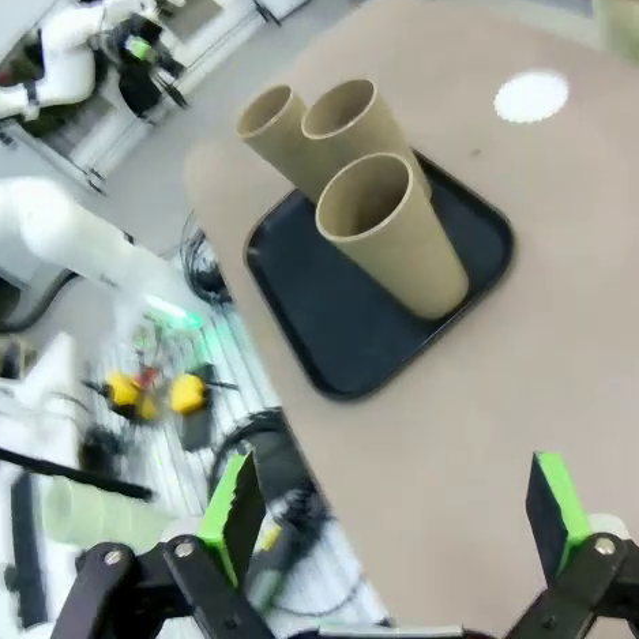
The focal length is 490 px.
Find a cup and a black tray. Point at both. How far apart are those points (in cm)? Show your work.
Cup: at (350, 135), depth ≈ 43.7 cm
Black tray: at (350, 335), depth ≈ 52.8 cm
Offset in the image plane ≈ 18.9 cm
Depth offset = 52.8 - 43.7 = 9.1 cm
Distance = √(offset in the image plane² + depth offset²) = √(18.9² + 9.1²) = 21.0 cm
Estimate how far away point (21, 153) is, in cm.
305.8
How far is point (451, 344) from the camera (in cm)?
47.0
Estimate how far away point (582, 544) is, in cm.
9.2
